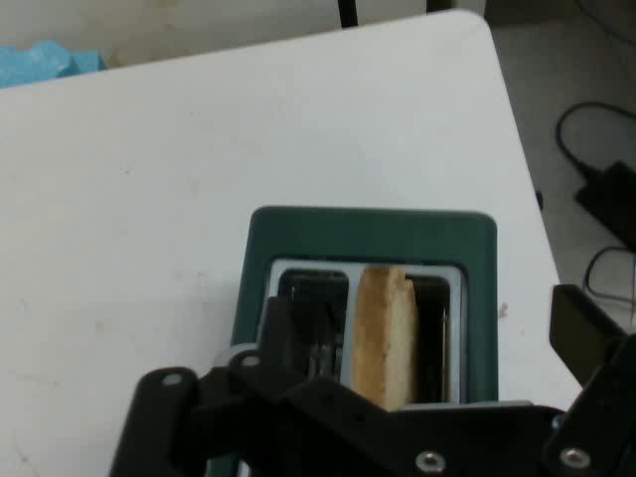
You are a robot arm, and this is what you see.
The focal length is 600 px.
Q1. From where this photo was taken, how far away is the toaster located at (369, 228)?
A. 0.63 m
B. 0.30 m
C. 0.07 m
D. 0.15 m
A1. B. 0.30 m

Q2. Which is further into the scene, the point at (486, 339) or the point at (145, 452)?
A. the point at (145, 452)
B. the point at (486, 339)
A2. B. the point at (486, 339)

Q3. How far is the point at (408, 339) to the bread located at (382, 334)?
A. 0.05 m
B. 0.03 m
A3. A. 0.05 m

Q4. Is the bread located at (382, 334) further away from the camera than the point at (408, 339)?
A. Yes
B. No
A4. B. No

Q5. depth of the point at (573, 91)
A. 2.29 m
B. 1.22 m
A5. B. 1.22 m

